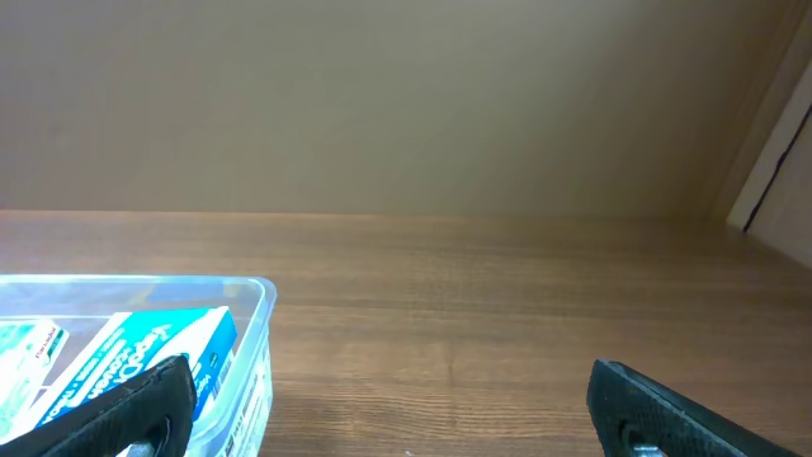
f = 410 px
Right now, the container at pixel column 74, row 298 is 30.8cm from the gripper tips.
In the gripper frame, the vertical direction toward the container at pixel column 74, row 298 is down.
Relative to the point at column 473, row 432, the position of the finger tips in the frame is higher.
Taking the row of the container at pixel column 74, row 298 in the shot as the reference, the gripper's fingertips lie below it.
